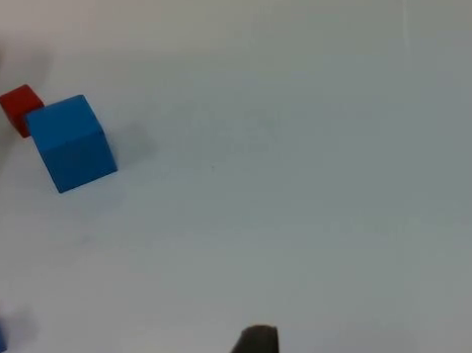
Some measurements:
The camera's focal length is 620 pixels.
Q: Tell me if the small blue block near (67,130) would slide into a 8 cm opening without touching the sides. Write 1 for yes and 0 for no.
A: 1
